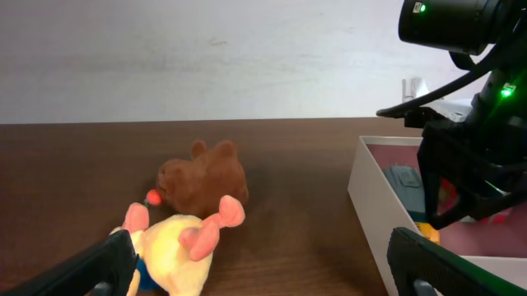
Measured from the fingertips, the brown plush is twenty-four centimetres away.
